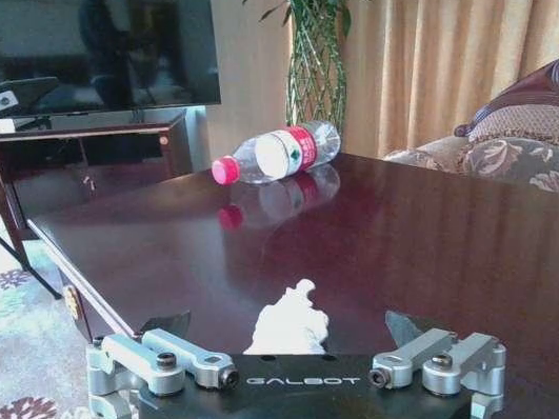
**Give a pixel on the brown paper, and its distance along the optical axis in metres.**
brown paper not found

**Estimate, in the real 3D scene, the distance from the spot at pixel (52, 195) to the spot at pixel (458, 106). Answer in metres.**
2.32

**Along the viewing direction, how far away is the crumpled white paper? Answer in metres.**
0.23

